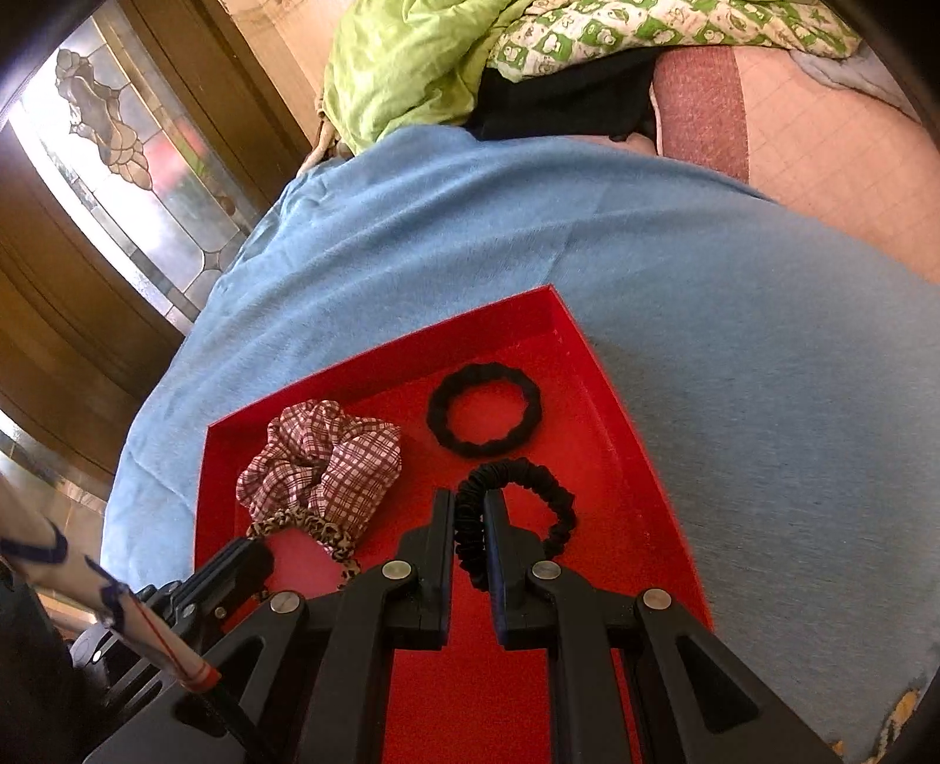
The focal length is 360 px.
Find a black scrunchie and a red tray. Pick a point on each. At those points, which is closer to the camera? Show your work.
Black scrunchie: at (474, 375), depth ≈ 19.2 cm
Red tray: at (474, 699), depth ≈ 11.7 cm
Compare the depths: 11.7 < 19.2
Answer: red tray
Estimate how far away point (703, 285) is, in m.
0.192
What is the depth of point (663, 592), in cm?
6.7
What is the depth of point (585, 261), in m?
0.229
